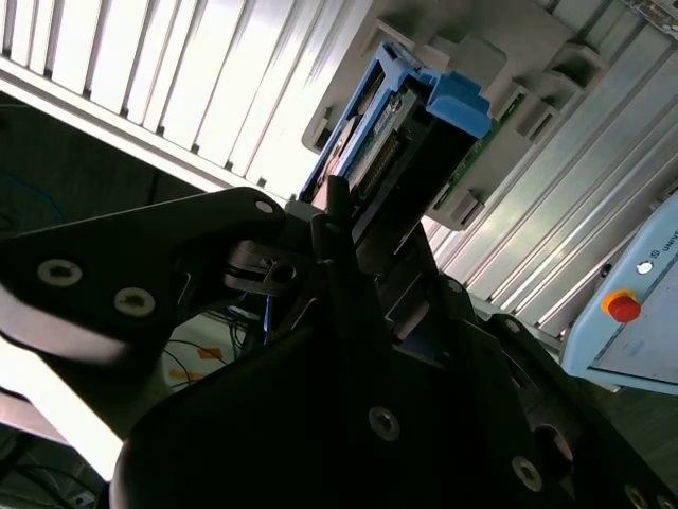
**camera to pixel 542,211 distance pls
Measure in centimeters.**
46.4 cm

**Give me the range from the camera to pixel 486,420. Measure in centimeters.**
7.6 cm

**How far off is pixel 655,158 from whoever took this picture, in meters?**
0.427 m

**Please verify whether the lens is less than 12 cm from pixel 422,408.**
yes

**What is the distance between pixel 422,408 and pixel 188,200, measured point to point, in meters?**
0.070 m

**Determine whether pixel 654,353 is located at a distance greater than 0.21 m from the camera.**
yes

